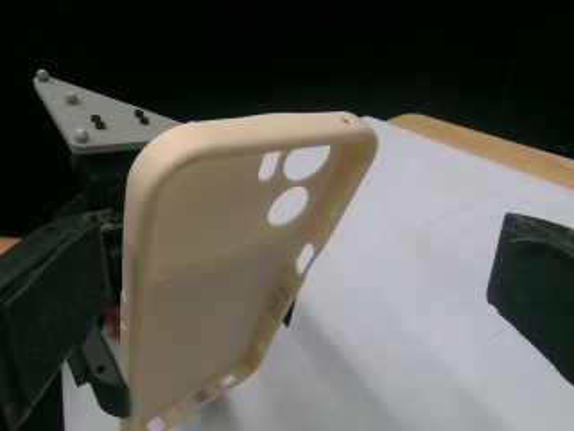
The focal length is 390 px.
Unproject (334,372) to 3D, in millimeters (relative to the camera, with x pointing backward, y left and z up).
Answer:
(-265, -32, -106)

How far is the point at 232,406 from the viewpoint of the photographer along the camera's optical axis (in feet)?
0.826

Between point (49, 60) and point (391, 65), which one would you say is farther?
point (391, 65)

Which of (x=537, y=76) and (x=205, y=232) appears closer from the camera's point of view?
(x=205, y=232)

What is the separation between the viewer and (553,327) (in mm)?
79

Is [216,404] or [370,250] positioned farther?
[370,250]

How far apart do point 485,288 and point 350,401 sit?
0.146 metres

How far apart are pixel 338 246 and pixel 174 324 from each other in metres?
0.254

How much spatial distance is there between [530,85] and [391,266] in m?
1.334

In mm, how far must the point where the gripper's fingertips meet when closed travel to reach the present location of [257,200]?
21

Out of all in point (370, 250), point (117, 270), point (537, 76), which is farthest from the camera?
point (537, 76)

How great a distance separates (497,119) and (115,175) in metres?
1.502

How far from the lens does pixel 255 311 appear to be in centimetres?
18.3

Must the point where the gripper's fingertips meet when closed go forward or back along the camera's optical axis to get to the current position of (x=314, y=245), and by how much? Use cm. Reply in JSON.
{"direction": "forward", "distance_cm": 5.1}

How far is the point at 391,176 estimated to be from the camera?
0.479 m

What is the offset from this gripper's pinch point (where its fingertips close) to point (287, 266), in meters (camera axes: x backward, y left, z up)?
(-0.060, 0.002, -0.016)

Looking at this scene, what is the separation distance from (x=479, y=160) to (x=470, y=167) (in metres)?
0.024

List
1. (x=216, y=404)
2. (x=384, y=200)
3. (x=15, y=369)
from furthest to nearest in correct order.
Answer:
(x=384, y=200)
(x=216, y=404)
(x=15, y=369)

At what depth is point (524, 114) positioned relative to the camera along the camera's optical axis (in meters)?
1.416

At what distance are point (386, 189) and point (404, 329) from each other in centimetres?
20.2

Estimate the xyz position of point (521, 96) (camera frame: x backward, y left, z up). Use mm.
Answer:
(-1371, -797, 408)

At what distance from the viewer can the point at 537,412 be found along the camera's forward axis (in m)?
0.231

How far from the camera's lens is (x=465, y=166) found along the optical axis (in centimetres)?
48.0

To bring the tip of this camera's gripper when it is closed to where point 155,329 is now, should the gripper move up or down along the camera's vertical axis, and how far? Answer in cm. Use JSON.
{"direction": "down", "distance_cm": 3.3}

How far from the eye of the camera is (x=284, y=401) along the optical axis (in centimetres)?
25.2

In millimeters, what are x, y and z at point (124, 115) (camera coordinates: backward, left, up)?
(-187, 80, 49)

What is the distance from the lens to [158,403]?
0.180 meters
